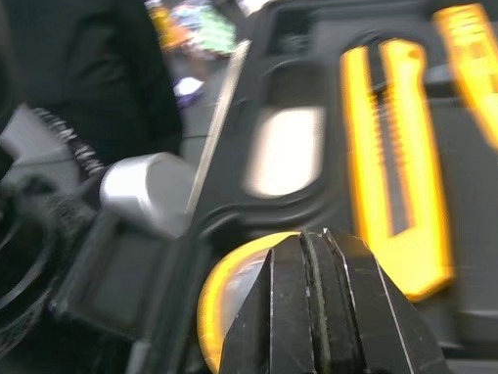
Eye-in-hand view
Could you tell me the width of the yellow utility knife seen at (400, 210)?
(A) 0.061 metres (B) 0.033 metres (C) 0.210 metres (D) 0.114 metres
(B) 0.033 metres
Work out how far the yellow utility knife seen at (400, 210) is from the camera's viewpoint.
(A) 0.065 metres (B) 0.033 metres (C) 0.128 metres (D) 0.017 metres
(C) 0.128 metres
